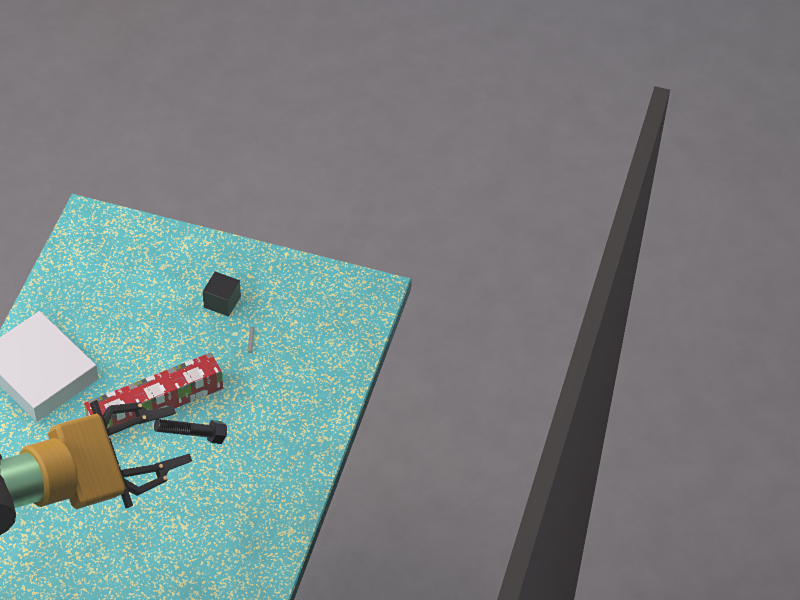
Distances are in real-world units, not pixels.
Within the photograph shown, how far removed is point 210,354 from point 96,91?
69.61 inches

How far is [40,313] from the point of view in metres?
2.81

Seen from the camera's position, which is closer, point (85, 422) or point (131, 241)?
point (85, 422)

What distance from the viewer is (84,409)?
2756 mm

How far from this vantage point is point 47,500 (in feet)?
7.40

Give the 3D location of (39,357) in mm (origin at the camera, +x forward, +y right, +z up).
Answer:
(2765, -496, -79)

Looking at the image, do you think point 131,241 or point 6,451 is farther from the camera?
point 131,241

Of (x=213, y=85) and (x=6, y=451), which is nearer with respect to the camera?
(x=6, y=451)

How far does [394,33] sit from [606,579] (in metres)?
1.45

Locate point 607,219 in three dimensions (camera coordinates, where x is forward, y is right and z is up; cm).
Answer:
(421.3, 43.5, 16.9)

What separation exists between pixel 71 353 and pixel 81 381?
0.04 meters

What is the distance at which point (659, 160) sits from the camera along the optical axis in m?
4.32

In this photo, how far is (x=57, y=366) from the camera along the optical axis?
2.76 metres

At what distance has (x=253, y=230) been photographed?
4172 millimetres

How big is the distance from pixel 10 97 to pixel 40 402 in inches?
70.87

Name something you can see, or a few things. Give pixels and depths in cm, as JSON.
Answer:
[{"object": "box", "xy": [42, 366], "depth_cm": 275.6}]

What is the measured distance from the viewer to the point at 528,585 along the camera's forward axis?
2.16 metres

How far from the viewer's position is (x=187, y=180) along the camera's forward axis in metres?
4.25
